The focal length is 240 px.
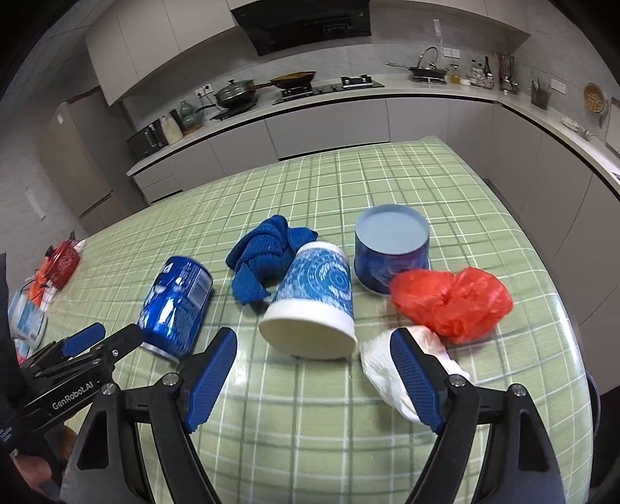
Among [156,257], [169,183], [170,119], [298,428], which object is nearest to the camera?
[298,428]

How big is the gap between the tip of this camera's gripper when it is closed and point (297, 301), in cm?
3.8

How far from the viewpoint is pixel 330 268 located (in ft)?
0.624

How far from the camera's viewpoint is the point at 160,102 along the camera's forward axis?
150.4 centimetres

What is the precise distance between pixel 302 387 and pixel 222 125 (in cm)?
168.6

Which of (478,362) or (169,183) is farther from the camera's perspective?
(169,183)

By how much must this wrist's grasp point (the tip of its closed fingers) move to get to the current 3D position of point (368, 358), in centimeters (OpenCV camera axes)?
(4.0, 2.9, 3.1)

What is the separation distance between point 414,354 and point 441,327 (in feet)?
0.240

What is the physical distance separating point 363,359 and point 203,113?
7.488ft

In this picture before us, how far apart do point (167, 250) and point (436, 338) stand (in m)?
0.414

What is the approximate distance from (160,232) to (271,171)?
26.2 cm

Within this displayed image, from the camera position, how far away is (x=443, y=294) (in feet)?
0.490

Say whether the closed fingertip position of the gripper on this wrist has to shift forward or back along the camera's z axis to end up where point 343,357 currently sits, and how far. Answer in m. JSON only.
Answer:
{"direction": "forward", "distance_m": 0.063}

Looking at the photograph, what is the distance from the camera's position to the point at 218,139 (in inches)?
54.63

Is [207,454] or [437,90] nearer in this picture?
[207,454]

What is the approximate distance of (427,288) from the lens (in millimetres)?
158

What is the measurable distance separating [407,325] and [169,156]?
1958mm

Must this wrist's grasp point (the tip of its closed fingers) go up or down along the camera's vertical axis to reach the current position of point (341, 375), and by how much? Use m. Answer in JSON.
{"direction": "down", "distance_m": 0.053}

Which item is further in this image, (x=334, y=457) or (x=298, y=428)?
(x=298, y=428)

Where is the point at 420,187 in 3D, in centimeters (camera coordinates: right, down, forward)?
(16.1, -11.9, 31.4)

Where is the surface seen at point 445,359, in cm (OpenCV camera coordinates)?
(9.5, 6.5, 14.1)

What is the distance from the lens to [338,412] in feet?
0.532

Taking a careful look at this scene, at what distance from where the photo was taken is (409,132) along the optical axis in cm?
130.5

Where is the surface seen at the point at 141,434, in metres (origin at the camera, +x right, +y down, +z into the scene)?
(-0.192, 0.187, 0.164)

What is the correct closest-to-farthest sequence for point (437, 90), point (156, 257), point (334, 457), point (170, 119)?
1. point (334, 457)
2. point (156, 257)
3. point (437, 90)
4. point (170, 119)

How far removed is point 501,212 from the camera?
0.247 m

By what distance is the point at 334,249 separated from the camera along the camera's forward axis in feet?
0.683
